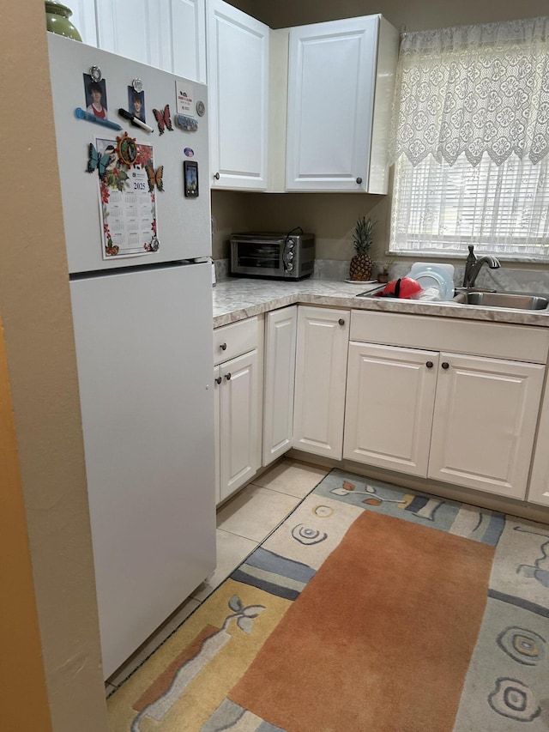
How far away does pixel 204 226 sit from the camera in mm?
1661

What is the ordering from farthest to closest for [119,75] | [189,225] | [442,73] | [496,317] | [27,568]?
[442,73] → [496,317] → [189,225] → [119,75] → [27,568]

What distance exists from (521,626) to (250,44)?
8.58ft

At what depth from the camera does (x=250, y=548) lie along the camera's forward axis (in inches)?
88.1

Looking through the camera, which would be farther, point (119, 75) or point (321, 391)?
point (321, 391)

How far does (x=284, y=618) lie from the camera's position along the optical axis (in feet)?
6.12

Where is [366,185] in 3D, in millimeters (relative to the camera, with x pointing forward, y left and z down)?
(2713, -448, -875)

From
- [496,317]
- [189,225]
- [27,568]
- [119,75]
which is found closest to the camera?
[27,568]

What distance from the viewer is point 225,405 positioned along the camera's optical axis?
2.22m

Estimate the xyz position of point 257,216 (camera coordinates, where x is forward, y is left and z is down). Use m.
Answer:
(3.41, 0.10, -0.91)

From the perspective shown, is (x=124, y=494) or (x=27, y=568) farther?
(x=124, y=494)

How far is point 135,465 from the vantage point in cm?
154

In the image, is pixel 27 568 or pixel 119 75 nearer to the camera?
pixel 27 568

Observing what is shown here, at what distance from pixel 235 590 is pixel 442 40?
105 inches

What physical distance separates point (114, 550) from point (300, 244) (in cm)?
192

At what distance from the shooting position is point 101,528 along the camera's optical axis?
4.76 ft

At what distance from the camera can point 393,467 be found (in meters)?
2.68

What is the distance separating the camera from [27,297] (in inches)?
28.4

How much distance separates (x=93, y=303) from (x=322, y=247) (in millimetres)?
2129

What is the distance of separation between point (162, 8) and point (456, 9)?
1.54 m

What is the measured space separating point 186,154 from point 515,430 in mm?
1733

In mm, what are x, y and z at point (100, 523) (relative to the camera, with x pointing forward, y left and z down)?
(1443, 449, 406)

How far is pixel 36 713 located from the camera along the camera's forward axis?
2.87 feet
